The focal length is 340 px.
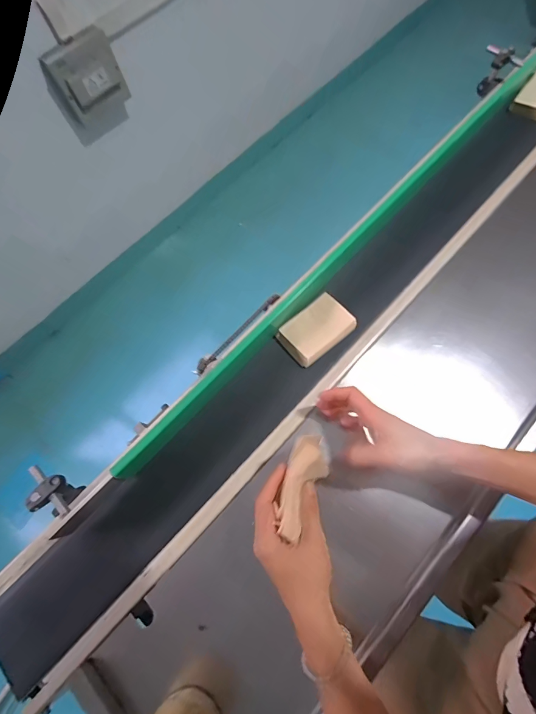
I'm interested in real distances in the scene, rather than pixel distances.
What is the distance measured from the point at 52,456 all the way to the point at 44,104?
1345 mm

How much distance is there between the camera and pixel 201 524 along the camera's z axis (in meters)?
0.486

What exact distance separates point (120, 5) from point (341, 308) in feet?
4.296

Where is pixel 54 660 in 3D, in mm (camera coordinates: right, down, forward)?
(-260, 371, 416)

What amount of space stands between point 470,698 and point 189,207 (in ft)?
5.021

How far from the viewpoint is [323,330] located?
0.527 m

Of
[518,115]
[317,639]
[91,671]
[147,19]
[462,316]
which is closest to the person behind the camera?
[317,639]

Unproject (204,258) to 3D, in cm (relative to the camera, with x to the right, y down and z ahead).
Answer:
(-24.9, -38.7, 133.4)

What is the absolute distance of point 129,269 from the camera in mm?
1299

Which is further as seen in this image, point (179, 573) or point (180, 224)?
point (180, 224)

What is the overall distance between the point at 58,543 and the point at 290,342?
1.381 ft

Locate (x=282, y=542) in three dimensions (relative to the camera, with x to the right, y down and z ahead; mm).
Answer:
(15, 192, 352)

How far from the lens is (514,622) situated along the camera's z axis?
0.376 meters

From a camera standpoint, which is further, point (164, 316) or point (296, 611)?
point (164, 316)

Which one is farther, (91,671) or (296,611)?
(91,671)

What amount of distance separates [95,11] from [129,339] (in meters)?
1.065

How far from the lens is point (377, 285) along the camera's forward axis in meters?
1.073

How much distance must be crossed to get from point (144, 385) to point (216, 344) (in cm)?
37.6

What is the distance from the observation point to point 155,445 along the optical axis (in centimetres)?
45.9

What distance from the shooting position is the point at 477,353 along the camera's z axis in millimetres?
978

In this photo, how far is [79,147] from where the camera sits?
1.145 m

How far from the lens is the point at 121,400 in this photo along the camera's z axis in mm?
1547

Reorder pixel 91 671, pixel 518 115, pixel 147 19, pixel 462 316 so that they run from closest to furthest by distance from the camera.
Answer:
pixel 91 671
pixel 518 115
pixel 462 316
pixel 147 19
